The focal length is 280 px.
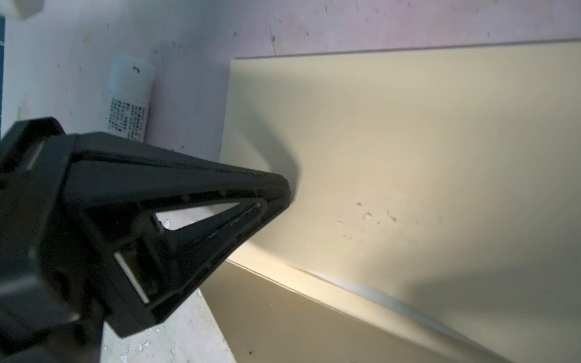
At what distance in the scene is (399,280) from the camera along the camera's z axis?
0.371 ft

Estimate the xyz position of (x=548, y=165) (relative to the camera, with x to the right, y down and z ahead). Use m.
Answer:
(0.086, -0.005, 0.088)

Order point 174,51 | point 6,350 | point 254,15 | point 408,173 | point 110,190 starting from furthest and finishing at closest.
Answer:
point 174,51 > point 254,15 > point 408,173 > point 110,190 > point 6,350

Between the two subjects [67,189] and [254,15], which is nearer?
[67,189]

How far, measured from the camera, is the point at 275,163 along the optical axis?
6.19 inches

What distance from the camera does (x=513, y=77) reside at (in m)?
0.097

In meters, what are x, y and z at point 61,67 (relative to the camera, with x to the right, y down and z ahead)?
(-0.242, -0.111, 0.346)

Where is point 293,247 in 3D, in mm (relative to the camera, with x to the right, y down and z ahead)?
(2, 33, 146)

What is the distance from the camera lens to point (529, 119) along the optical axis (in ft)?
0.303

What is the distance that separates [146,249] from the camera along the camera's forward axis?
4.45 inches

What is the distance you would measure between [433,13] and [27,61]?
19.46 inches

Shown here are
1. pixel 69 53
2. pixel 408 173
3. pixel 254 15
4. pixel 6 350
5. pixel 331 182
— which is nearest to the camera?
pixel 6 350

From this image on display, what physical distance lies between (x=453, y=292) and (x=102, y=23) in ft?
1.130

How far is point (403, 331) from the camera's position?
0.361 feet

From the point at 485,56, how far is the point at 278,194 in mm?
95

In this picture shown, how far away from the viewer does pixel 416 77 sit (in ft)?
0.381

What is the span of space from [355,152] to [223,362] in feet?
0.481

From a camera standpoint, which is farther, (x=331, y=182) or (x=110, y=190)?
(x=331, y=182)

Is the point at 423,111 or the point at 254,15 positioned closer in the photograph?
the point at 423,111

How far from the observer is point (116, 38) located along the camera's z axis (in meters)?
0.274

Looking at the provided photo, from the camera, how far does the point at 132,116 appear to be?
22.3 cm

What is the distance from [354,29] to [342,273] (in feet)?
0.345

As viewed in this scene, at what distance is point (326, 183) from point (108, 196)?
3.38 inches
